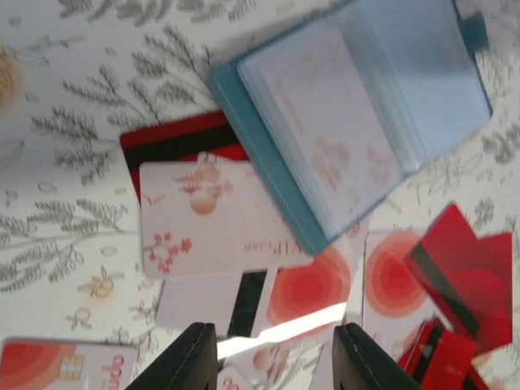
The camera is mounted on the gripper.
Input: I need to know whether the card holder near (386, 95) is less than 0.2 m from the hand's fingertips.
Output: yes
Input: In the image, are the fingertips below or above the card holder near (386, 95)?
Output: below
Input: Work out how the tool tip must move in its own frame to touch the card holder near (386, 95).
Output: right 0.059 m; up 0.041 m; forward 0.137 m
